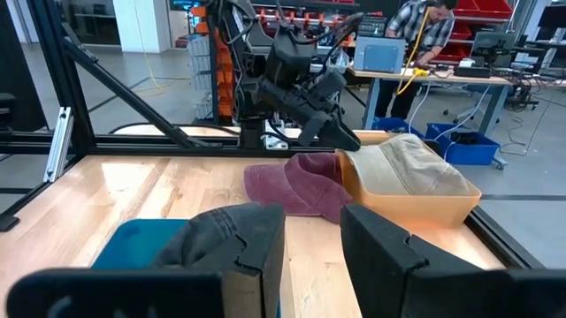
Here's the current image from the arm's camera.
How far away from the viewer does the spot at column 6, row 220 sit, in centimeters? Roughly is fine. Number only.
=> 42
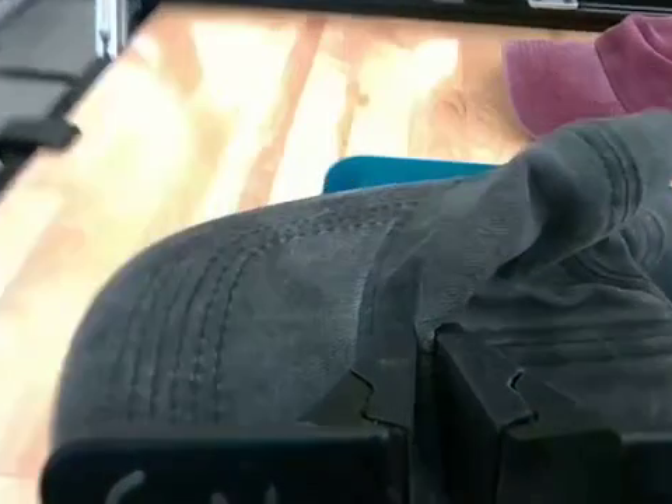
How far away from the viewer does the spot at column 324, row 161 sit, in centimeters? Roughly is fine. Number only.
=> 34
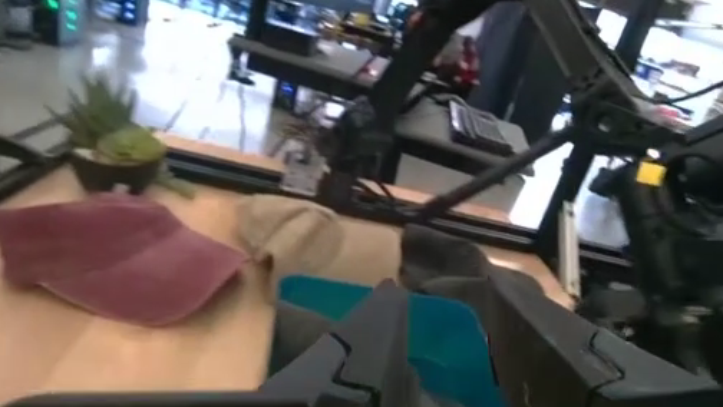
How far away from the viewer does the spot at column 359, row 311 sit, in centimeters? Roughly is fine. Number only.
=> 8
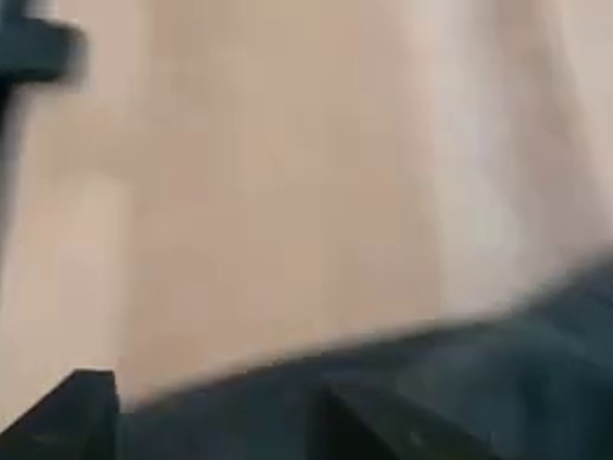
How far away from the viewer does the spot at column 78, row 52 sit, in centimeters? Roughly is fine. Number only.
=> 27
